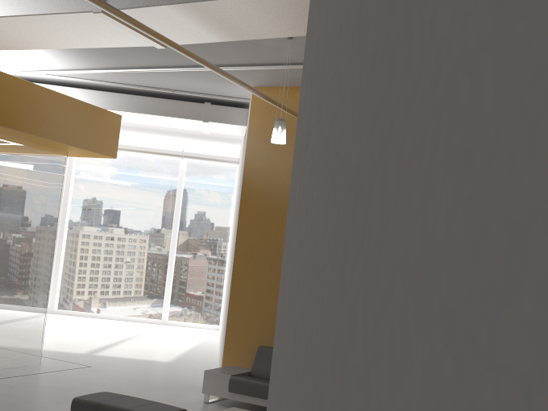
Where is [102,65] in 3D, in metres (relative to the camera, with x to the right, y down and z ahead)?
(-2.50, -2.04, 10.44)

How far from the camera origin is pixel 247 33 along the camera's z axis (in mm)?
6726

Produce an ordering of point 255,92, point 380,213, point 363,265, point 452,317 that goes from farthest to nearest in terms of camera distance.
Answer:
point 255,92, point 363,265, point 380,213, point 452,317

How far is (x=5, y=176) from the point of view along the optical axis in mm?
9989

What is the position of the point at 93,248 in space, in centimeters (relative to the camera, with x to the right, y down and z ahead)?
(-462, 111, 1835)

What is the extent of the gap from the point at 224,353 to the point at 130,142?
8.83 m

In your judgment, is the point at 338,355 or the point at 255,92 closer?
the point at 338,355

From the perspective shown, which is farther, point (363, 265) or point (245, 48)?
point (245, 48)

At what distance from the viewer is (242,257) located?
1050 cm

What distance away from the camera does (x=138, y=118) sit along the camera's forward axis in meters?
12.3

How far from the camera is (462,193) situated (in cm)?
68

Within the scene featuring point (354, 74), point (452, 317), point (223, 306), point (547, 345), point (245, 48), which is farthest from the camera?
point (223, 306)

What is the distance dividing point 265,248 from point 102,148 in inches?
119

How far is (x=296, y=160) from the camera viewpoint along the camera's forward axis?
7.98 feet

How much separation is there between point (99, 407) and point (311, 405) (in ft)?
19.1

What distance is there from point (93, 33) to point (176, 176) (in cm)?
1150

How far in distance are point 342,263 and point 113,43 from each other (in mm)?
6698

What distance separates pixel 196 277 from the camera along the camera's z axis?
60.7 feet

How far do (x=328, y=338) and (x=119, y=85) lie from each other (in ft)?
35.0

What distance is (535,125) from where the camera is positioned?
538mm

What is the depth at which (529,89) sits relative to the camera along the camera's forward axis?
1.82 ft

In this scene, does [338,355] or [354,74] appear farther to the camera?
[354,74]

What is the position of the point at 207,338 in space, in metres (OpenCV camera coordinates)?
(-1.52, 3.06, 16.38)
